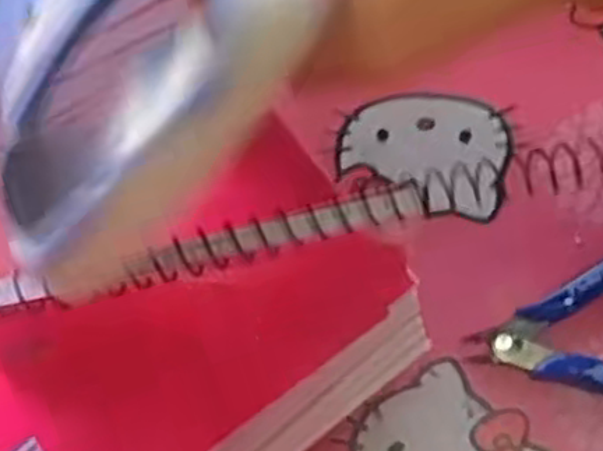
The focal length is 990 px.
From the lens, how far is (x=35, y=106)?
21.5 cm

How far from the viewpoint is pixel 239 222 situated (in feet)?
0.997

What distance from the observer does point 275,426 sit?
14.10 inches

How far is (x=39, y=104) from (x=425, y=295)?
26.7 cm

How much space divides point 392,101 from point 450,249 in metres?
0.082

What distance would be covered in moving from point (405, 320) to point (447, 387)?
0.081 meters

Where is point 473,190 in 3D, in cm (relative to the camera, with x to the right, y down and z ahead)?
(8.3, -1.7, 46.6)

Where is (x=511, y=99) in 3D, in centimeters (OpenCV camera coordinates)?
(10.4, -6.2, 48.1)

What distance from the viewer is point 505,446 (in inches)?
16.62

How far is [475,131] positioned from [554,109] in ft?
0.135

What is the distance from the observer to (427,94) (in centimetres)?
48.7

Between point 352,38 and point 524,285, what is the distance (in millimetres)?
243

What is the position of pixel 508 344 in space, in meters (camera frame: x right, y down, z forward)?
(0.094, 0.054, 0.437)

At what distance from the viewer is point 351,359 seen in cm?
36.7

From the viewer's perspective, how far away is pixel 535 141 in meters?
0.473

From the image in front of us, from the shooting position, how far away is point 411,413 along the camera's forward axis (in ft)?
1.428

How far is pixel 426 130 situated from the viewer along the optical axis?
1.577 feet
